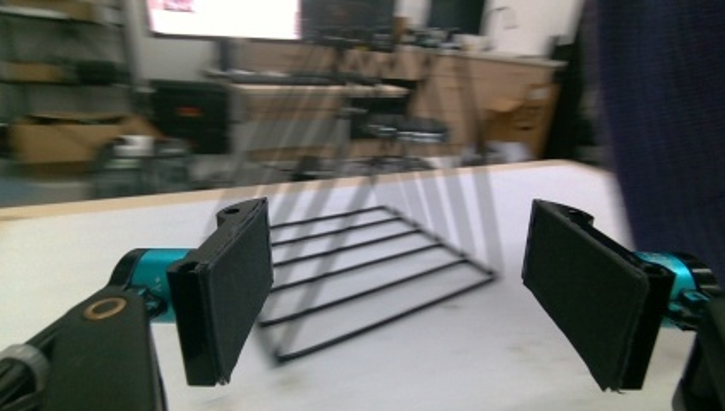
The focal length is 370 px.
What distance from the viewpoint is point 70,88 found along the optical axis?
257.2 cm

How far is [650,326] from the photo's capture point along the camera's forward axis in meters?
0.07

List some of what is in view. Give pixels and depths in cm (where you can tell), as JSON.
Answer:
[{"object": "beanie", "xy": [667, 120]}, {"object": "rack", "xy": [359, 274], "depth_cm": 29.7}]

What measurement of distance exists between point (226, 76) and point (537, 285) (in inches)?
65.22

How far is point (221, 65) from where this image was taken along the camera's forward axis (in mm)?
1697

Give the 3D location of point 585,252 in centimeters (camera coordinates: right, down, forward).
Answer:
(4.8, 1.0, 8.0)

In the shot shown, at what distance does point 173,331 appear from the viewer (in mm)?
225

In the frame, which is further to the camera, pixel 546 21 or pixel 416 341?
pixel 546 21

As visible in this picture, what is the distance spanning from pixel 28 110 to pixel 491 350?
11.057ft

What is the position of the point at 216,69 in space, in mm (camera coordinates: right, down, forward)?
(-675, -626, 1701)

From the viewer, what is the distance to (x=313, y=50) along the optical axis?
2571mm

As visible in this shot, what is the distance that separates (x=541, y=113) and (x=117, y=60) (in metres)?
3.33

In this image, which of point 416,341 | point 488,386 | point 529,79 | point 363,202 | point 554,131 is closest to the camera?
point 488,386

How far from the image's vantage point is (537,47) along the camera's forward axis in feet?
11.84

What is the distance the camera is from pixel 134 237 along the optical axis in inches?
12.76

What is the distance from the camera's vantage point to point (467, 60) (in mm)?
3072

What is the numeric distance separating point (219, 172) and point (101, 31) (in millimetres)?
1399

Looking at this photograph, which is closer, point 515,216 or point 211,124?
point 515,216
